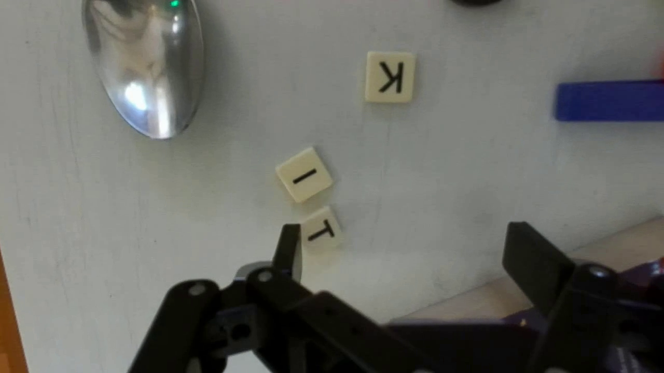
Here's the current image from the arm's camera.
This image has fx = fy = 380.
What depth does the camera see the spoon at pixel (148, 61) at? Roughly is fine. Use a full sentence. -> By my estimate, the spoon at pixel (148, 61) is 0.12 m from the camera.
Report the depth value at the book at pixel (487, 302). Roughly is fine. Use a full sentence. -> From where the picture was taken, the book at pixel (487, 302) is about 0.17 m away.
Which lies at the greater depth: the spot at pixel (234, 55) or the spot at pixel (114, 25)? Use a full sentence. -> Between the spot at pixel (234, 55) and the spot at pixel (114, 25), the object deeper in the scene is the spot at pixel (234, 55).
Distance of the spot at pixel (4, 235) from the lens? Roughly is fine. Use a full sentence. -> The distance from the camera to the spot at pixel (4, 235) is 0.17 m.
